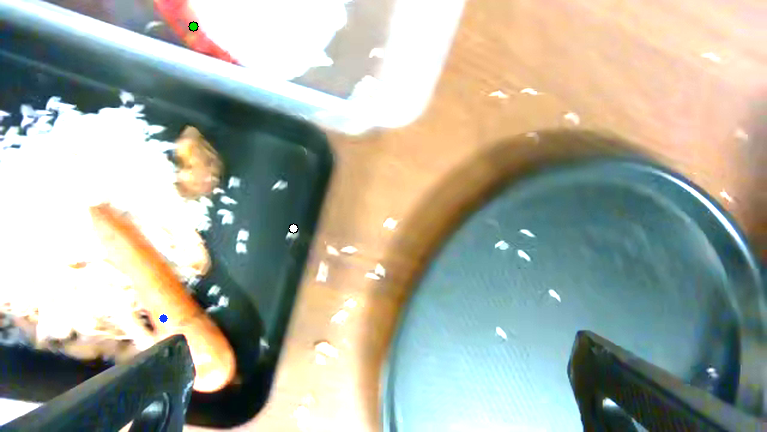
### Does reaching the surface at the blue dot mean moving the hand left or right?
That's left.

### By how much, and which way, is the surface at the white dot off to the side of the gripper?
Should be 6.1 centimetres left.

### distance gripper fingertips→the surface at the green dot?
Around 24.6 centimetres, I'd say.

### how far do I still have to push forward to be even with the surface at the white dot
About 16.6 centimetres, forward only.

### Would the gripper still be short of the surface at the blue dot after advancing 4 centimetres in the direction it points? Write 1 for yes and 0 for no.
1

